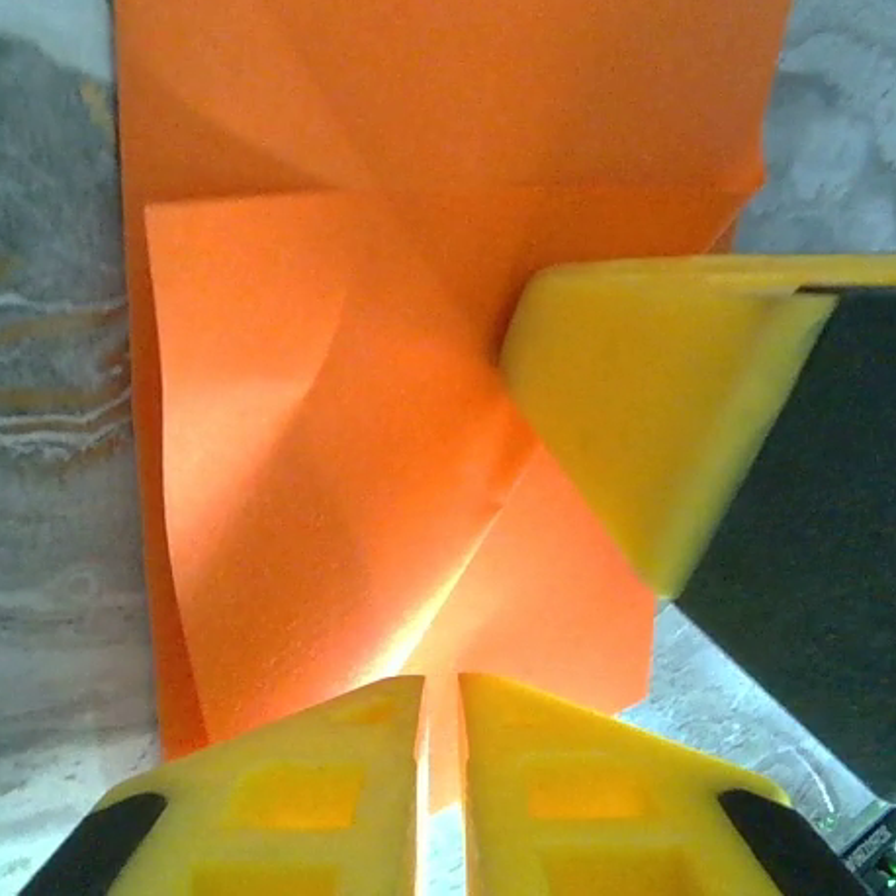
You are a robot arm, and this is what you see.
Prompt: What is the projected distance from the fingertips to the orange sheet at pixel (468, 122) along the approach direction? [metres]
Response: 0.026 metres

